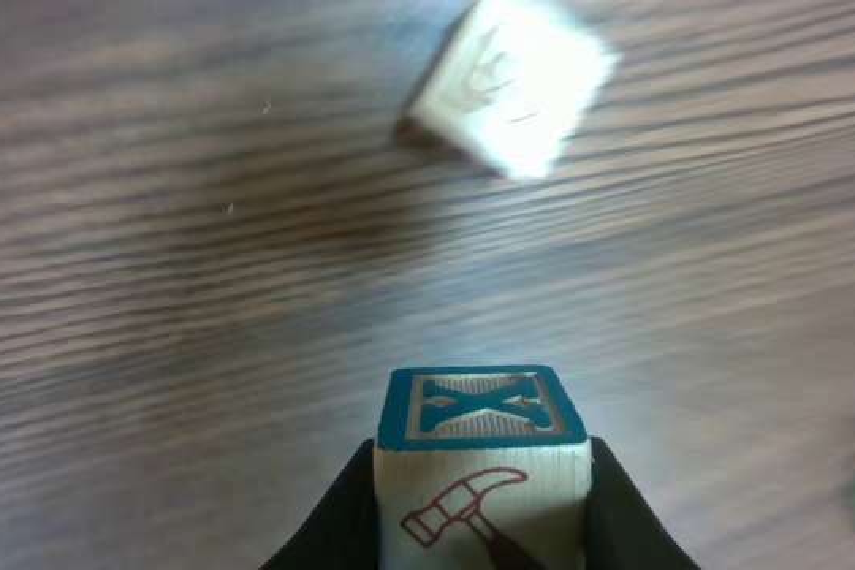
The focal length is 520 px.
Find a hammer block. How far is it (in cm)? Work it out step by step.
Position in the image: (482, 442)
Edges: (374, 467), (589, 467)
Apparent size = 589 − 374 = 215 px
Actual size ≈ 3.1 cm
Depth = focal length × actual size / apparent size = 520 × 3.1 / 215 = 7.5 cm
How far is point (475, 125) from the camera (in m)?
0.103
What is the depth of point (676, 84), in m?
0.137
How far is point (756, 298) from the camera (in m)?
0.160
